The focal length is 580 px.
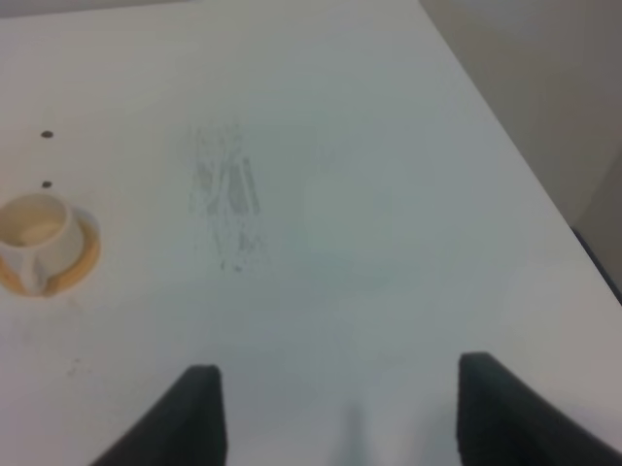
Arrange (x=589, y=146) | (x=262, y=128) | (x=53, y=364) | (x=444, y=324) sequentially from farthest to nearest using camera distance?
(x=589, y=146)
(x=262, y=128)
(x=444, y=324)
(x=53, y=364)

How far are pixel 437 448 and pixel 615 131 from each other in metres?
0.722

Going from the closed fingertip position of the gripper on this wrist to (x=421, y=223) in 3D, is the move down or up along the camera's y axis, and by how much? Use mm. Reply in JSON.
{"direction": "up", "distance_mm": 41}

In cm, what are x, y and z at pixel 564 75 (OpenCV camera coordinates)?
(35.0, -22.2, 81.1)

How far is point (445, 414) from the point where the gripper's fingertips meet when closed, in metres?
0.259

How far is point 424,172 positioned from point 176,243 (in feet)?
0.697

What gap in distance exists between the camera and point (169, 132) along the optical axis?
0.518 metres

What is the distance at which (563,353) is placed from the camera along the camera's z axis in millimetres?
383

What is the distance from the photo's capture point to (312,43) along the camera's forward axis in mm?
615

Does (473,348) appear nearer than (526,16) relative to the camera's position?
Yes

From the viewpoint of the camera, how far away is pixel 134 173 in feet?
1.586

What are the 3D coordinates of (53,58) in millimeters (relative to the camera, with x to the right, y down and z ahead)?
(-252, -176, 584)

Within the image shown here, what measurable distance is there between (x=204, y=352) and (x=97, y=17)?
0.434 metres

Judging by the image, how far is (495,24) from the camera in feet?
2.443

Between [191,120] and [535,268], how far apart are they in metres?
0.315

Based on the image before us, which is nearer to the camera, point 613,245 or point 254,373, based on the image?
point 254,373

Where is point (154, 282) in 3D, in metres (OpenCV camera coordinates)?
(-0.108, 0.032, 0.411)

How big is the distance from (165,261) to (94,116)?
0.185 m

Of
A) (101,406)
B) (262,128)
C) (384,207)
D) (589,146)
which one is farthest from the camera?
(589,146)

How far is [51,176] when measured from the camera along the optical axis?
47.8 cm

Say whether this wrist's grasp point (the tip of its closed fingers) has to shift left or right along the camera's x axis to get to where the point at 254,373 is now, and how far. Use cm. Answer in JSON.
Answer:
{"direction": "left", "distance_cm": 3.9}

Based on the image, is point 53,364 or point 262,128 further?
point 262,128

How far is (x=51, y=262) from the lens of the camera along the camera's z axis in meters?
0.387

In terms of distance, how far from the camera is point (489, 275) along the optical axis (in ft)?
1.395

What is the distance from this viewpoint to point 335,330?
1.282 ft

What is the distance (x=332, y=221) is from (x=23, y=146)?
0.893 ft

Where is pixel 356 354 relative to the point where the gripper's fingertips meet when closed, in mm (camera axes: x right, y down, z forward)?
(26, 46, 260)
